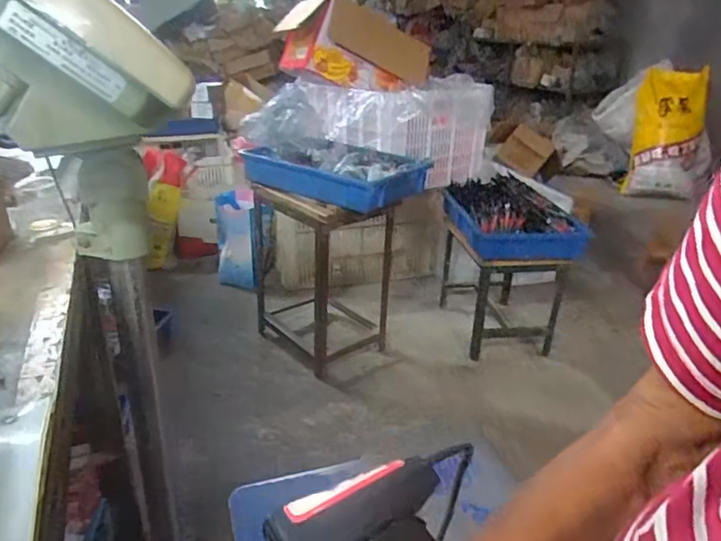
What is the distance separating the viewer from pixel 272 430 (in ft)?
3.98

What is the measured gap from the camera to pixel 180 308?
1.60 m

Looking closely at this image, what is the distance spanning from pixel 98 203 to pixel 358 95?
1.24 meters

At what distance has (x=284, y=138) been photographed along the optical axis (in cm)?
146.8

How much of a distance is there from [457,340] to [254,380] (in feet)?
2.00

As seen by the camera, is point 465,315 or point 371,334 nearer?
point 371,334

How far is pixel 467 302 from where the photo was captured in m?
1.82

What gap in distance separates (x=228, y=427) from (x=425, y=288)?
0.95 metres

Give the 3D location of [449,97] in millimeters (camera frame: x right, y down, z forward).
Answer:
(271, -531, 1704)

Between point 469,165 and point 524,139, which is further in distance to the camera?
point 524,139

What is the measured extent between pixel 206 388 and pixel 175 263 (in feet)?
2.64

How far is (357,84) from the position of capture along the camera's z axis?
70.05 inches

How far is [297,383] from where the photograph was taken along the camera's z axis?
4.494 ft

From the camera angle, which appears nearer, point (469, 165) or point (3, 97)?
point (3, 97)

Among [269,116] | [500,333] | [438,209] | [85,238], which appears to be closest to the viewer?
[85,238]

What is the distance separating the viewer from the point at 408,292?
6.237ft

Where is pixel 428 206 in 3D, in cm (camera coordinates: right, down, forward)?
(23.6, -22.1, 192.4)

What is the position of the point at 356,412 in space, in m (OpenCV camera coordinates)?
(-0.009, 0.335, 1.294)

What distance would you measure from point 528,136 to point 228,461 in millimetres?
2045

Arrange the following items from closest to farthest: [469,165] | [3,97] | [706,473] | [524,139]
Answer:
1. [706,473]
2. [3,97]
3. [469,165]
4. [524,139]

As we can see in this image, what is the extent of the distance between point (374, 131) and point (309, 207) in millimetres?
478

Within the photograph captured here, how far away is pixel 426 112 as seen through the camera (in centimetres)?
163.4

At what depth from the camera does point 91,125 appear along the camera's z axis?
38.0 centimetres
